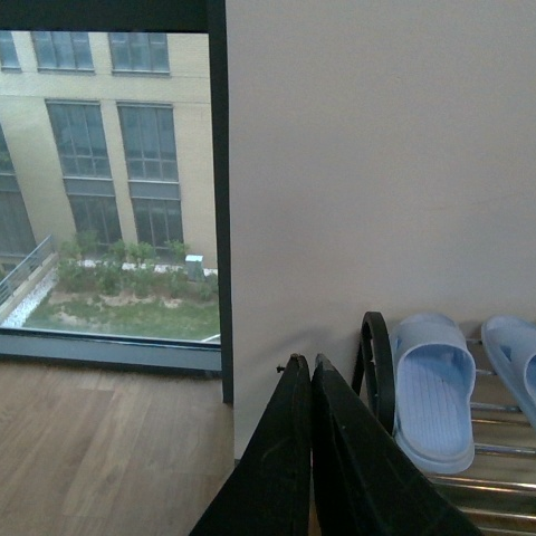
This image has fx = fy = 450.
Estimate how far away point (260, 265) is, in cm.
61.5
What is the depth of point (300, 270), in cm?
61.6
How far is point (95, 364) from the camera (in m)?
1.23
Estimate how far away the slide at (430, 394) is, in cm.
50.8
